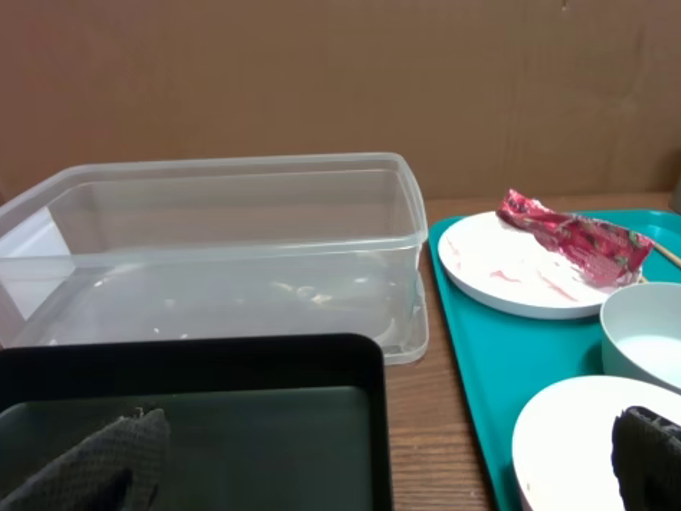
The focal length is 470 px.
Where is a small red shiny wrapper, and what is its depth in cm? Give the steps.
Location: (608, 249)
Opposite edges: (501, 219), (639, 266)
Span in the image = √((639 - 501)² + (266 - 219)²) = 146 px
Real span ≈ 12.3 cm
Depth = focal length × real span / span in the image = 470 × 12.3 / 146 = 39.6 cm
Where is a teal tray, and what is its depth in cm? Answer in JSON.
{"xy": [521, 353], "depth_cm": 35.7}
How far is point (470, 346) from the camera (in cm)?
36.3
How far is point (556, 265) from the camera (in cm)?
43.6
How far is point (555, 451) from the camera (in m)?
0.255
